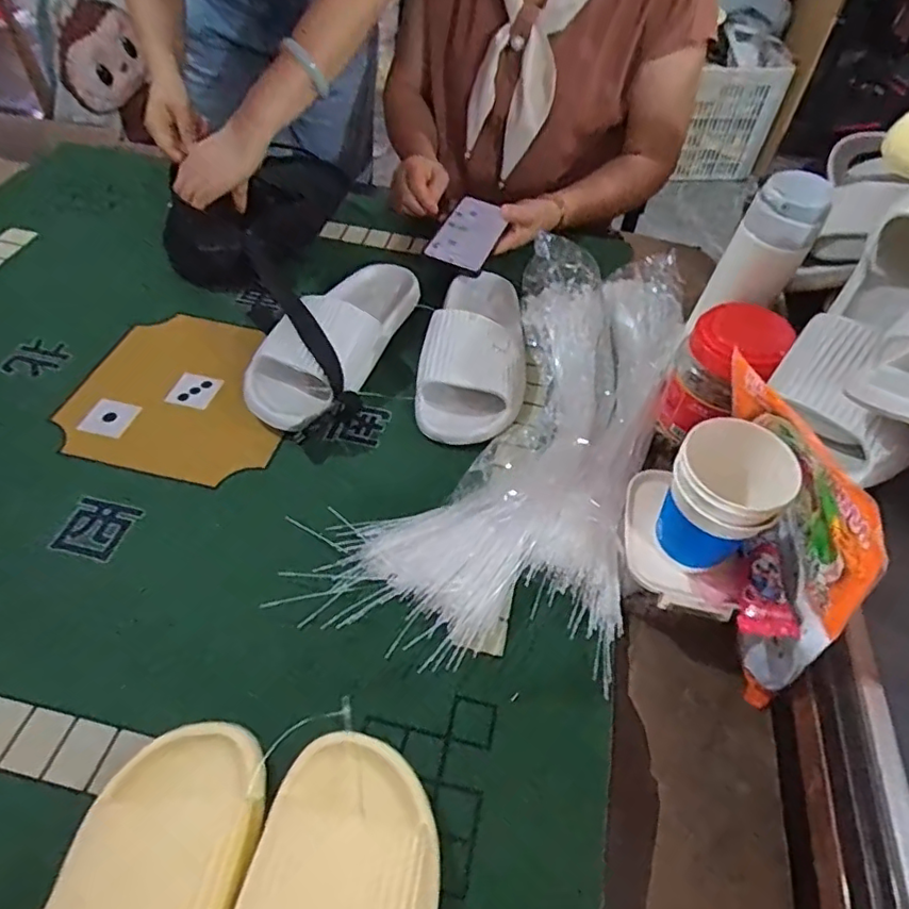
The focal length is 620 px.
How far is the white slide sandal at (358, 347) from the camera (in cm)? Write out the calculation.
Edges: (397, 265), (262, 422)
Actual size parallel to the image plane ≈ 21.7 cm
Size in the image = sqrt((397 - 262)^2 + (422 - 265)^2) = 207 px
Distance from the camera = focal length * actual size / size in the image = 620 * 21.7 / 207 = 65.0 cm
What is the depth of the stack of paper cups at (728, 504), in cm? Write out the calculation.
Edges: (772, 432), (663, 553)
Actual size parallel to the image plane ≈ 11.0 cm
Size in the image = sqrt((772 - 663)^2 + (553 - 432)^2) = 163 px
Distance from the camera = focal length * actual size / size in the image = 620 * 11.0 / 163 = 41.8 cm
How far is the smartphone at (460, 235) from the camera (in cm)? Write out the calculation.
Edges: (487, 202), (449, 265)
Actual size parallel to the image plane ≈ 8.9 cm
Size in the image = sqrt((487 - 449)^2 + (265 - 202)^2) = 74 px
Distance from the camera = focal length * actual size / size in the image = 620 * 8.9 / 74 = 74.6 cm
